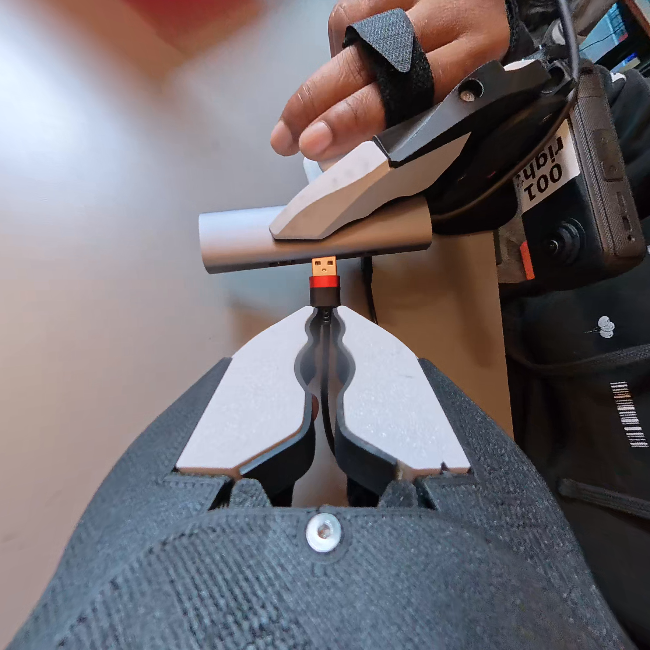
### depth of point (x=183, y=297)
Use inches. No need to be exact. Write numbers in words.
six inches

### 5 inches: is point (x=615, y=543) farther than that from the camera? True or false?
true

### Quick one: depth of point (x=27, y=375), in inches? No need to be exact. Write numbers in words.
five inches

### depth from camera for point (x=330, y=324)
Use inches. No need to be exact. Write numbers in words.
six inches

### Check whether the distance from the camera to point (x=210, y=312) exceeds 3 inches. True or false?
true

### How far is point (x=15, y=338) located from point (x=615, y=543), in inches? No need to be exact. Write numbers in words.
fifteen inches

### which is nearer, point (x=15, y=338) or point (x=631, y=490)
point (x=15, y=338)

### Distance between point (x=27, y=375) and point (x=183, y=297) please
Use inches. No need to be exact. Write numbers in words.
three inches

